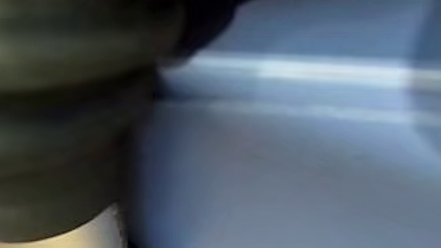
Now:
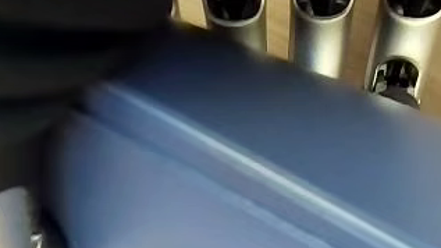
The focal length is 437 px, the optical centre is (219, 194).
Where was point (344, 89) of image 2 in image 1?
on the gripper
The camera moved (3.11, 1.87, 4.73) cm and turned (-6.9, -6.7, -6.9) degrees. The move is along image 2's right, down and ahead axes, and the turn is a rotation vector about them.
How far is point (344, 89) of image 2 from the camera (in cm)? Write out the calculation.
Match in image 1: it moves with the camera, so can't triangulate
Estimated depth ≈ 8.5 cm
